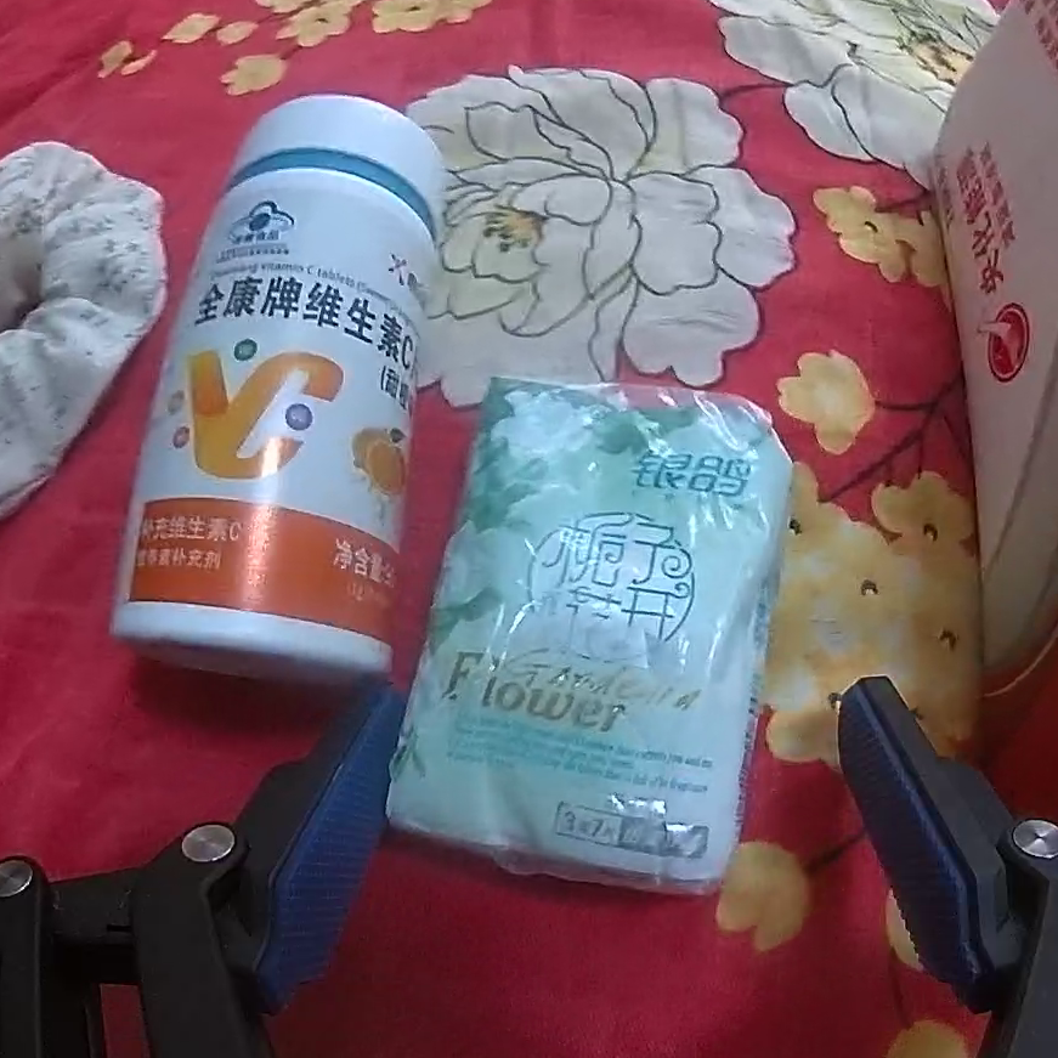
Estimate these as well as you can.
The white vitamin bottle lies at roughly 10.6 cm from the camera.
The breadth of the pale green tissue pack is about 5.1 cm.
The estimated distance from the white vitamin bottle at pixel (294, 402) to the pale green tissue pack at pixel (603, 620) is 5.7 cm.
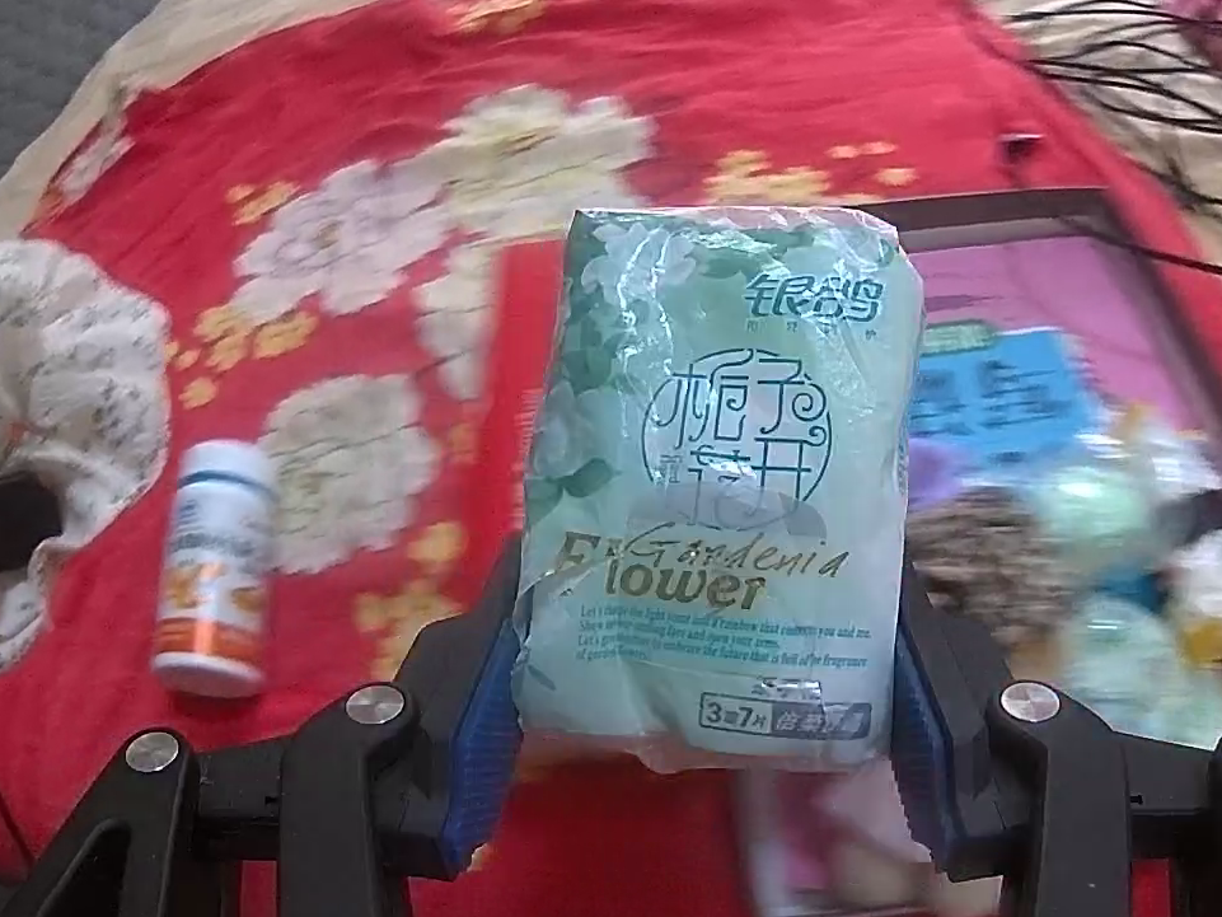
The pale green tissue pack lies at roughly 9.7 cm from the camera.
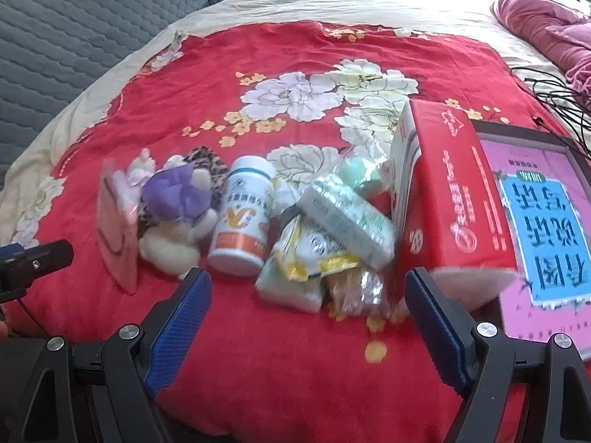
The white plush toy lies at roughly 23.0 cm from the camera.
